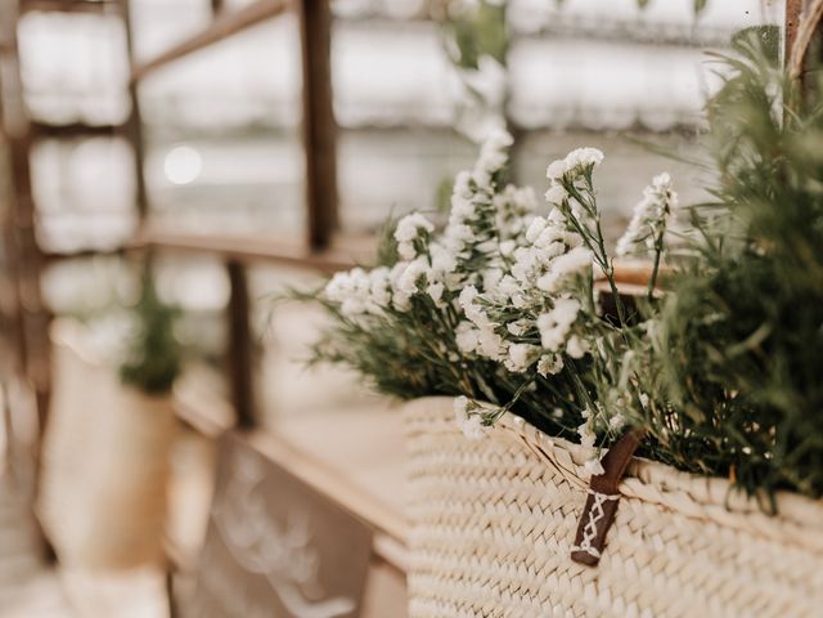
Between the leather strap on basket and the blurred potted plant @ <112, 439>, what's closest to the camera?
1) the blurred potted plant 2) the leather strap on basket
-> 2
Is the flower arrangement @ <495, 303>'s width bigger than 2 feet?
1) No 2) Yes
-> 1
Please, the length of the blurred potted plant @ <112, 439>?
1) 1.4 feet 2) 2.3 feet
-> 1
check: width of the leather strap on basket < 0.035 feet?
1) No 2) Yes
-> 1
